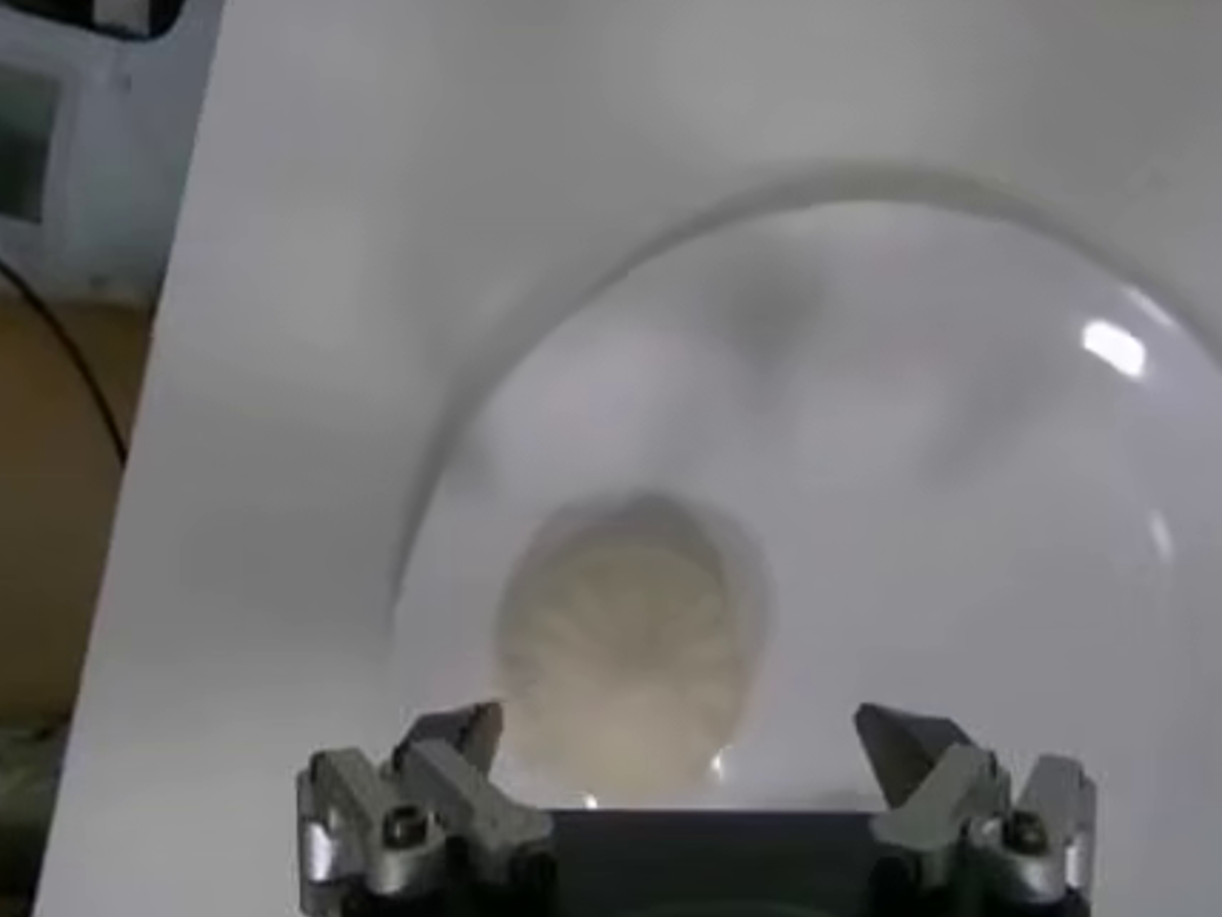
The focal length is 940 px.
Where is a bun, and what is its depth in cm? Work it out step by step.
Pixel: (629, 638)
Edges: (495, 647), (760, 647)
Size in pixels = 760 - 495 = 265 px
Physical size: about 9.1 cm
Distance from the camera = focal length * physical size / size in pixels = 940 * 9.1 / 265 = 32.3 cm
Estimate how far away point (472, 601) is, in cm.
30.7
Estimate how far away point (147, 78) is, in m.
0.767
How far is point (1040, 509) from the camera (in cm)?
32.8
